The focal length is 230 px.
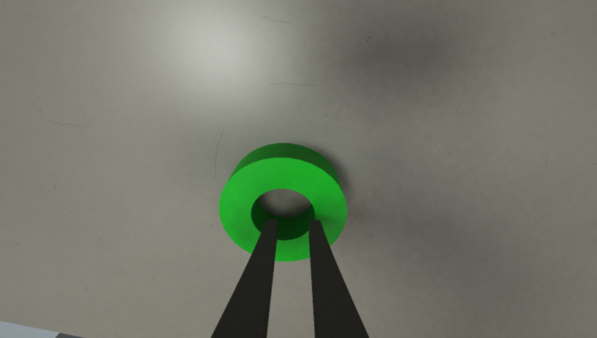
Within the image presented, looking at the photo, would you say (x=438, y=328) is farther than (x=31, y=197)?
Yes

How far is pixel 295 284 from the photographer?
0.539ft

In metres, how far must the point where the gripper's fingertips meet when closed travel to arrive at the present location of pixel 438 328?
0.172

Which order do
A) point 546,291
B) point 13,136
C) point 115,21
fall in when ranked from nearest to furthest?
point 115,21
point 13,136
point 546,291

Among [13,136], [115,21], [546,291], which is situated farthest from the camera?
[546,291]

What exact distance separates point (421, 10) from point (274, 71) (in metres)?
0.064

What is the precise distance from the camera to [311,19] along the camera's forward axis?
93 mm

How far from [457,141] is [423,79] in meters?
0.038

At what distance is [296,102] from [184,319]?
19.3 cm

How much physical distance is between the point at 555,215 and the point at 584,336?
0.152m

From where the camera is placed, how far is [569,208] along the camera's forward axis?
0.436 ft

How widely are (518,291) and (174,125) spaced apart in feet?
0.831

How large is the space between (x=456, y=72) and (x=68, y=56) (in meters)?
0.171

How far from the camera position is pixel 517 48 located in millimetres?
97

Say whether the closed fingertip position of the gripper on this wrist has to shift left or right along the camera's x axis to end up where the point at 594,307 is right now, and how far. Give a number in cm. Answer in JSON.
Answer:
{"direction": "right", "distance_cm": 22.7}

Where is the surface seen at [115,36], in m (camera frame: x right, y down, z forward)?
(-0.077, -0.056, 0.096)

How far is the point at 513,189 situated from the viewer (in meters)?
0.128

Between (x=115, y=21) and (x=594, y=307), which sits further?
(x=594, y=307)

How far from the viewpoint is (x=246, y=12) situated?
0.303 ft

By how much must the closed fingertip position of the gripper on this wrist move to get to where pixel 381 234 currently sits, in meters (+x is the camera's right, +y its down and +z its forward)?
(0.055, 0.013, 0.031)

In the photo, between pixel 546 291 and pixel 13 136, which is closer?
pixel 13 136

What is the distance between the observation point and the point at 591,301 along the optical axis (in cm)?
16.9

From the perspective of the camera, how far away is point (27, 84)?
0.105 metres

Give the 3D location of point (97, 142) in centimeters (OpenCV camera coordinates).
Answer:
(-10.4, -1.4, 11.7)

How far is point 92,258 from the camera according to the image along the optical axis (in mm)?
154

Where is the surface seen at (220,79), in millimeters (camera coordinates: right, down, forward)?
(-36, -41, 104)

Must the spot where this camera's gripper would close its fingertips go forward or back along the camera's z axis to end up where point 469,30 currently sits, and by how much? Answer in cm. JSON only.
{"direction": "back", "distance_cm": 1.8}
